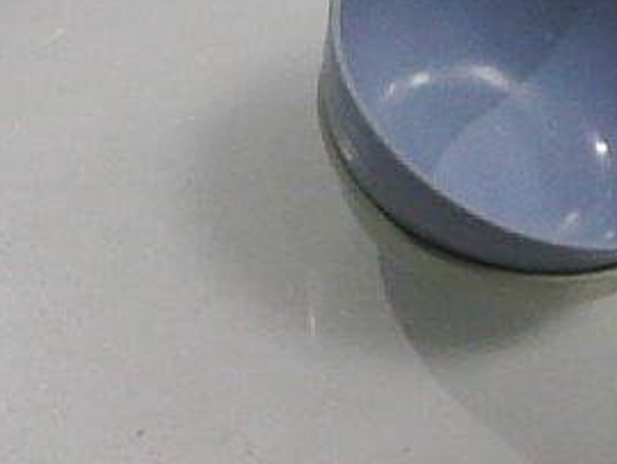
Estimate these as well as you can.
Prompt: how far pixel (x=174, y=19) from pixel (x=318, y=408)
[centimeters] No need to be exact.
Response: Approx. 18 centimeters.

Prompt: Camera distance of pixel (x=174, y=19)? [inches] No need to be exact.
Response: Approx. 18 inches.

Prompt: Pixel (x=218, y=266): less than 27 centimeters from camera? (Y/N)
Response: N.

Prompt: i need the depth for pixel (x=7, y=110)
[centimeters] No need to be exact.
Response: Approx. 43 centimeters.

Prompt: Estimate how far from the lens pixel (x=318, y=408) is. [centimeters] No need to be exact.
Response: Approx. 36 centimeters.

